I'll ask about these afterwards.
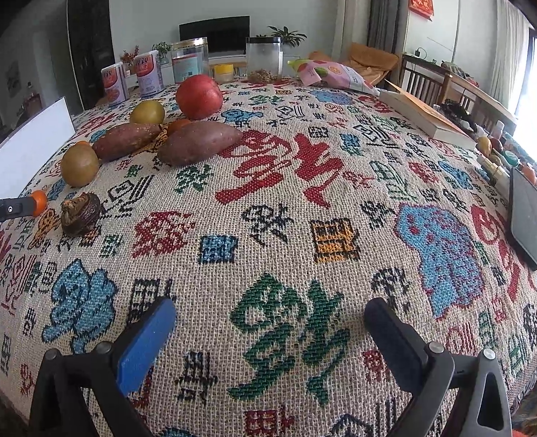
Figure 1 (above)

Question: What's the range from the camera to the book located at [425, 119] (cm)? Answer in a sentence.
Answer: Measured from the camera, the book located at [425, 119] is 29.4 centimeters away.

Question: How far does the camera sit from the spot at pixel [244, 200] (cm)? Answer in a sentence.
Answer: From the lens, the spot at pixel [244, 200] is about 16.5 centimeters away.

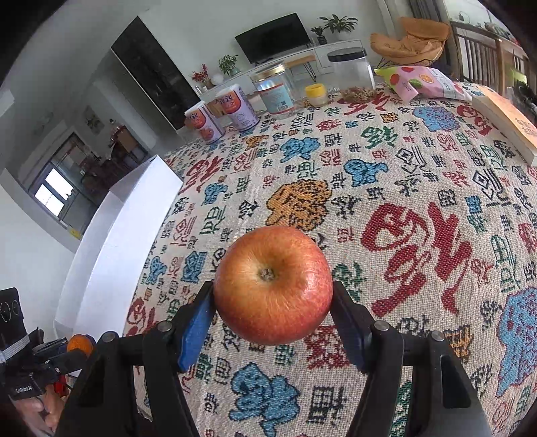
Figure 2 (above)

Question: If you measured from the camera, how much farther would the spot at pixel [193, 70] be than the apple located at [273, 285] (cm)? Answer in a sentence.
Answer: The camera's distance to the spot at pixel [193, 70] is greater than its distance to the apple located at [273, 285] by 209.0 centimeters.

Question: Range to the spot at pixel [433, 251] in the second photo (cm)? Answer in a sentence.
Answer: Seen from the camera, the spot at pixel [433, 251] in the second photo lies at a depth of 15.4 centimeters.

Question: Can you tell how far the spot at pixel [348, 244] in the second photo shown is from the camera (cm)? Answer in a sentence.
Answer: Along the camera's viewing axis, the spot at pixel [348, 244] in the second photo shown is 20.2 centimeters out.

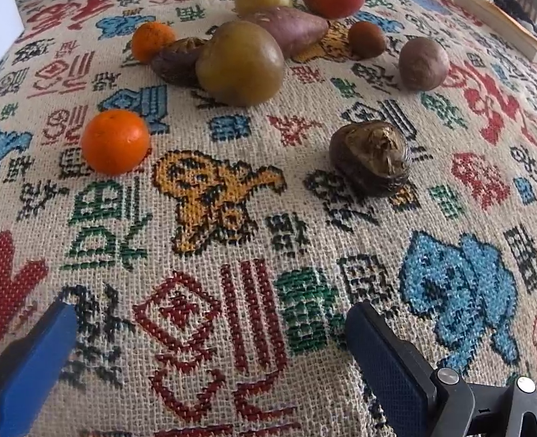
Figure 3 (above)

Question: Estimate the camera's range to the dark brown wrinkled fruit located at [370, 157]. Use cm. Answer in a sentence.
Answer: The distance from the camera to the dark brown wrinkled fruit located at [370, 157] is 13.5 centimeters.

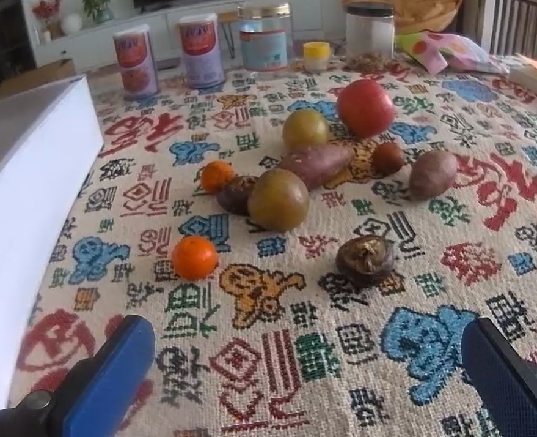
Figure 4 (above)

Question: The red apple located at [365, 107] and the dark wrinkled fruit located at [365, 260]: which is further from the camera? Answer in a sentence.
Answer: Out of the red apple located at [365, 107] and the dark wrinkled fruit located at [365, 260], the one further from the camera is the red apple.

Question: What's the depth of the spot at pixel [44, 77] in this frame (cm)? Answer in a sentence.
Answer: The range from the camera to the spot at pixel [44, 77] is 234.4 centimeters.

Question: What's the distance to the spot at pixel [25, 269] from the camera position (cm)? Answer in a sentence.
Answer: The distance from the camera to the spot at pixel [25, 269] is 26.3 centimeters.

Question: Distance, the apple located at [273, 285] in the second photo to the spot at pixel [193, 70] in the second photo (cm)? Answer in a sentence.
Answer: Measured point to point, the apple located at [273, 285] in the second photo and the spot at pixel [193, 70] in the second photo are 334.5 centimeters apart.

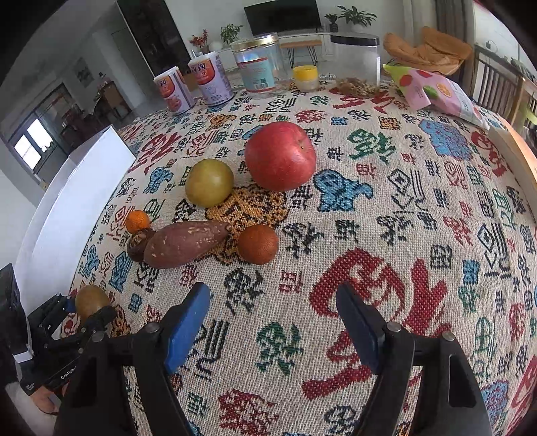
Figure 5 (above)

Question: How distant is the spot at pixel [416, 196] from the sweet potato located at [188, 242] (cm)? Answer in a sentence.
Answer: In the real scene, the sweet potato located at [188, 242] and the spot at pixel [416, 196] are separated by 21.9 centimeters, point to point.

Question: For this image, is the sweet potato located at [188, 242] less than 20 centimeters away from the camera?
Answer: Yep

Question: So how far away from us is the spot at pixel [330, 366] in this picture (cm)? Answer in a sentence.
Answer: The spot at pixel [330, 366] lies at roughly 11.8 centimeters from the camera.

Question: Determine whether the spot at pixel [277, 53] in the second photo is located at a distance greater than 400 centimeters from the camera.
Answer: Nope

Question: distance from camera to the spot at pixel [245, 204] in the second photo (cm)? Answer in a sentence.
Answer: The camera depth at the spot at pixel [245, 204] in the second photo is 30.6 centimeters.

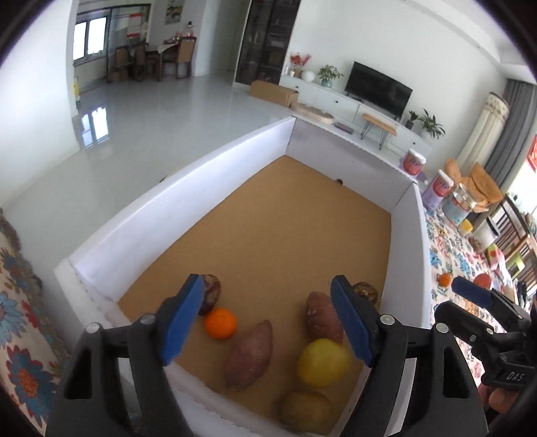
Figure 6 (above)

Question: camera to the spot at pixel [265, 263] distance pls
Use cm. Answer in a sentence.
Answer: Seen from the camera, the spot at pixel [265, 263] lies at a depth of 26.5 centimeters.

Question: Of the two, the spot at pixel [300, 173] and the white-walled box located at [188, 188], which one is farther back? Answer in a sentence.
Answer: Of the pair the spot at pixel [300, 173] and the white-walled box located at [188, 188], the one farther out is the spot at pixel [300, 173].

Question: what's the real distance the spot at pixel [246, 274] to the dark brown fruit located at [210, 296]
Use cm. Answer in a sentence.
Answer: As the crow flies, the spot at pixel [246, 274] to the dark brown fruit located at [210, 296] is 6.2 centimeters.

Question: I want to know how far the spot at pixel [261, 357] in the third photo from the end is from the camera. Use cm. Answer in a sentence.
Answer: From where the picture was taken, the spot at pixel [261, 357] in the third photo from the end is about 22.1 centimeters away.

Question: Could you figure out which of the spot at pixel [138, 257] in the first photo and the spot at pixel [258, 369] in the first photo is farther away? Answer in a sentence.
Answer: Of the spot at pixel [138, 257] in the first photo and the spot at pixel [258, 369] in the first photo, the one farther from the camera is the spot at pixel [138, 257] in the first photo.

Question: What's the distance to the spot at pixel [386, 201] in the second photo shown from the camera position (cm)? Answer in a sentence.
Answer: Along the camera's viewing axis, the spot at pixel [386, 201] in the second photo shown is 20.2 centimeters out.

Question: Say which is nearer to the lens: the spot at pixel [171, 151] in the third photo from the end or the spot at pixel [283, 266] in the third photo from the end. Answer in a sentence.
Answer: Between the spot at pixel [171, 151] in the third photo from the end and the spot at pixel [283, 266] in the third photo from the end, the one that comes first in depth is the spot at pixel [283, 266] in the third photo from the end.

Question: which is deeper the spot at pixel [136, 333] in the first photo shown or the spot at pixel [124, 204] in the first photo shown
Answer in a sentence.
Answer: Between the spot at pixel [136, 333] in the first photo shown and the spot at pixel [124, 204] in the first photo shown, the object deeper in the scene is the spot at pixel [124, 204] in the first photo shown.

